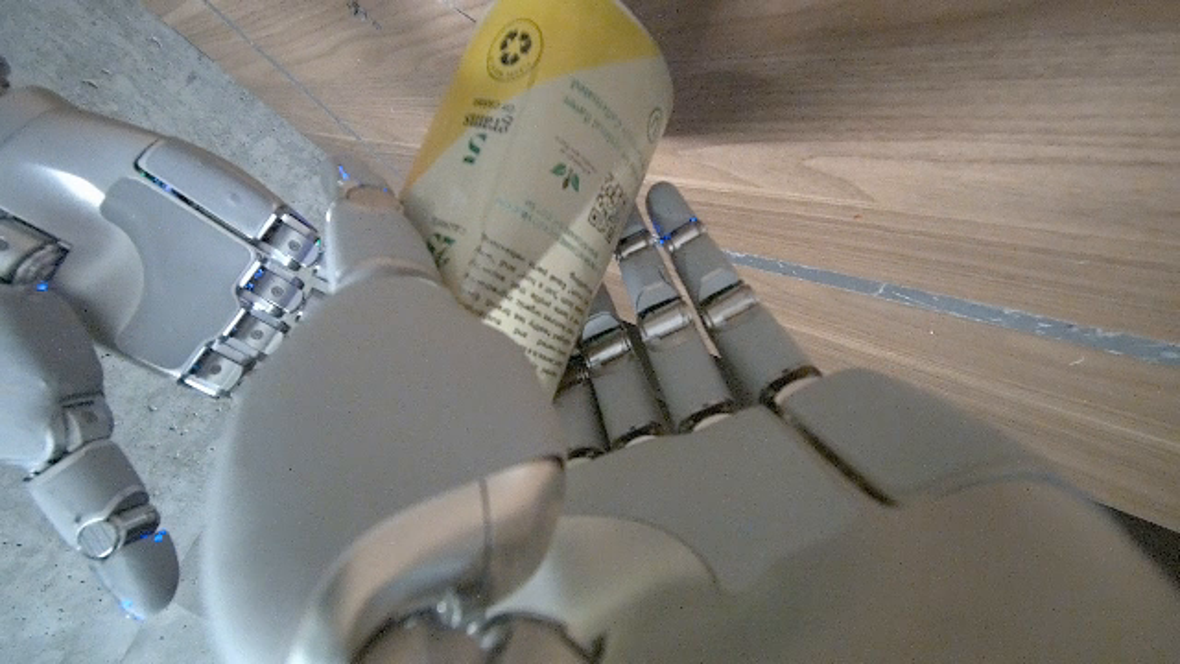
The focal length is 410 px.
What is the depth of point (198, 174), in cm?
17.2
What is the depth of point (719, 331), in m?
0.11
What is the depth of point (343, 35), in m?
0.32
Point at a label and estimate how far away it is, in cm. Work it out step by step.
Pixel: (550, 118)
Opposite edges: (428, 133), (626, 214)
Span in the image = sqrt((626 - 428)^2 + (214 - 133)^2) = 214 px
True span ≈ 5.5 cm
Distance from the camera = focal length * true span / span in the image = 410 * 5.5 / 214 = 10.5 cm
